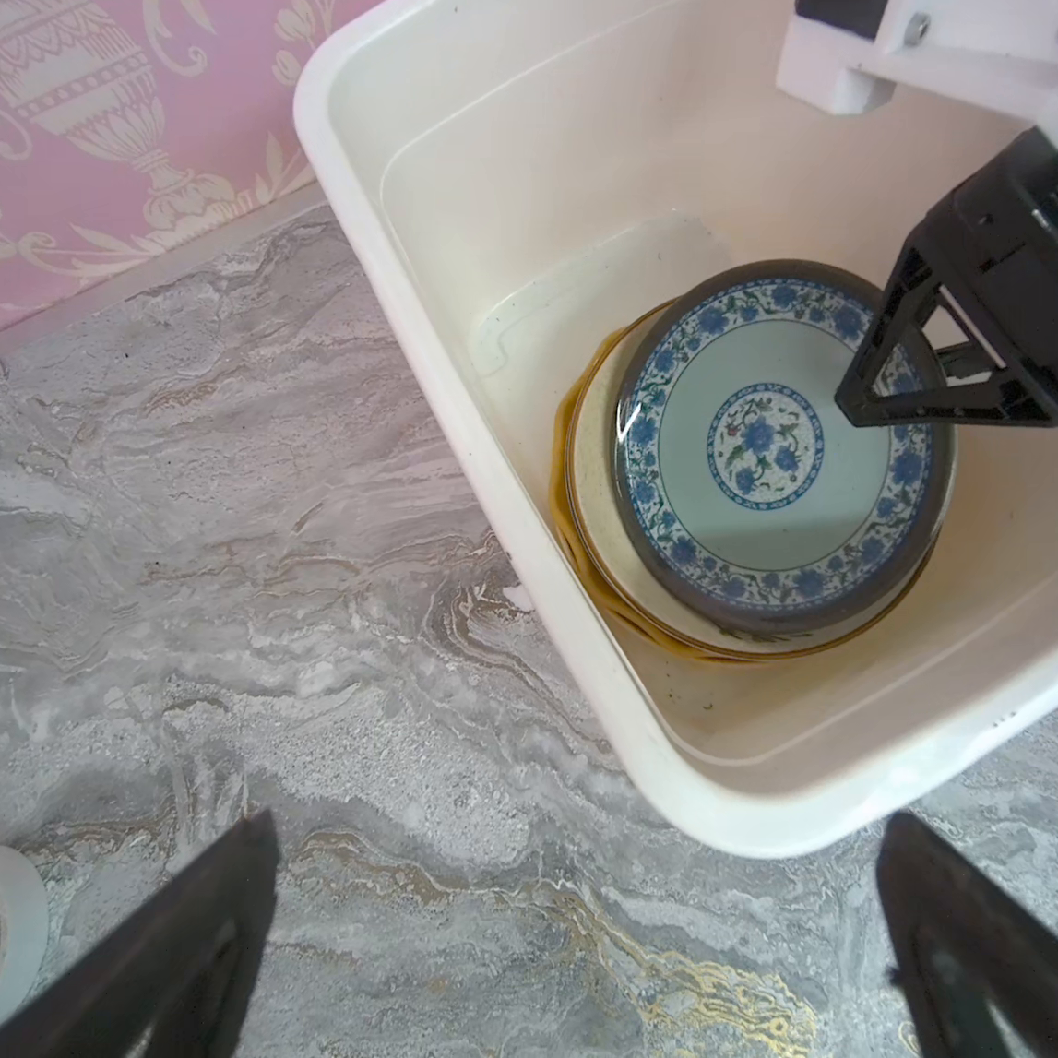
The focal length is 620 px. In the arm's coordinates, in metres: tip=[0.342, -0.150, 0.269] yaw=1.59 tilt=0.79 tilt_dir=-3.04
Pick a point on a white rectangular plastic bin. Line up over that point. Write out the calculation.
White rectangular plastic bin: pixel (561, 148)
Spot straight below the gripper: (609, 756)
Offset right in the image ≈ -0.018 m
Offset up in the image ≈ 0.301 m
Image right, in the arm's axes = (cos(yaw), sin(yaw)) = (cos(1.59), sin(1.59)) = (-0.019, 1.000)
Image up, in the arm's axes = (-sin(yaw), cos(yaw)) = (-1.000, -0.019)
Move = offset right * image right + offset up * image up = -0.018 * (-0.019, 1.000) + 0.301 * (-1.000, -0.019) = (-0.301, -0.024) m
Goal = tip + move = (0.342, -0.150) + (-0.301, -0.024) = (0.041, -0.174) m
Length of the move = sqrt((-0.301)^2 + (-0.024)^2) = 0.302 m
Lined up already (within 0.02 m)? 0.302 >= 0.02, so no
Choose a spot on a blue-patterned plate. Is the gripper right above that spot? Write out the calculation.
Blue-patterned plate: pixel (782, 510)
Spot straight below the gripper: (609, 756)
Offset right in the image ≈ 0.084 m
Offset up in the image ≈ 0.103 m
Image right, in the arm's axes = (cos(yaw), sin(yaw)) = (cos(1.59), sin(1.59)) = (-0.019, 1.000)
Image up, in the arm's axes = (-sin(yaw), cos(yaw)) = (-1.000, -0.019)
Move = offset right * image right + offset up * image up = 0.084 * (-0.019, 1.000) + 0.103 * (-1.000, -0.019) = (-0.105, 0.082) m
Goal = tip + move = (0.342, -0.150) + (-0.105, 0.082) = (0.237, -0.068) m
Length of the move = sqrt((-0.105)^2 + 0.082^2) = 0.133 m
Lined up (within 0.02 m)? 0.133 >= 0.02, so no
